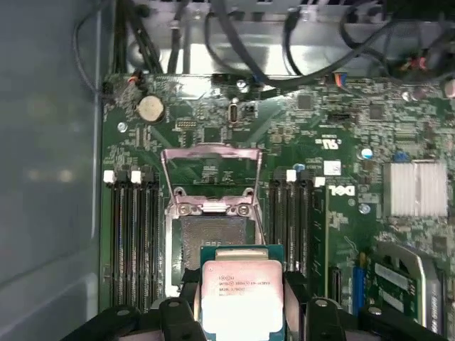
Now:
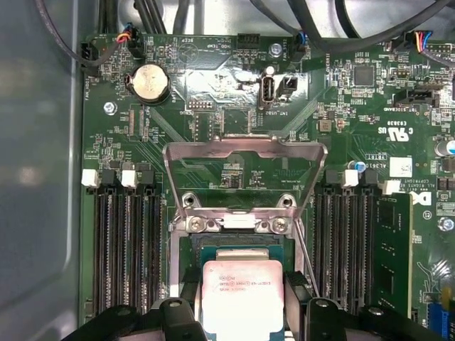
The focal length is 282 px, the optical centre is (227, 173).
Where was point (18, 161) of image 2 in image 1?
[65, 165]
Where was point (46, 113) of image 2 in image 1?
[80, 132]
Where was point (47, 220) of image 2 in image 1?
[81, 205]
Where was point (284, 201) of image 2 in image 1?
[247, 193]
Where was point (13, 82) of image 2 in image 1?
[63, 114]
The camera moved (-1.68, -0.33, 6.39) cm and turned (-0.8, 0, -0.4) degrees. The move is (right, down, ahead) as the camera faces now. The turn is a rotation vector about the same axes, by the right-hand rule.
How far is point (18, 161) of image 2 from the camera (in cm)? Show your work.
In image 1: (65, 165)
Lens distortion: small
With the camera's turn undone = (65, 165) rotated by (0.8, 0, 0.4) degrees = (65, 160)
Parallax in x = 65 - 18 = 47 px
Pixels from centre = 65 - 227 = -162 px
Depth = (focal length * move right - pixels from centre * move ahead) / parallax = (282 * (-1.68) - (-162) * 6.39) / 47 = (-473.76 - (-1035.18)) / 47 = 561.42 / 47 = 11.9 cm
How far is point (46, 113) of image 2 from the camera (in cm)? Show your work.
In image 1: (80, 132)
Lens distortion: small
With the camera's turn undone = (80, 132) rotated by (0.8, 0, 0.4) degrees = (80, 127)
Parallax in x = 80 - 46 = 34 px
Pixels from centre = 80 - 227 = -147 px
Depth = (focal length * move right - pixels from centre * move ahead) / parallax = (282 * (-1.68) - (-147) * 6.39) / 34 = (-473.76 - (-939.33)) / 34 = 465.57 / 34 = 13.7 cm
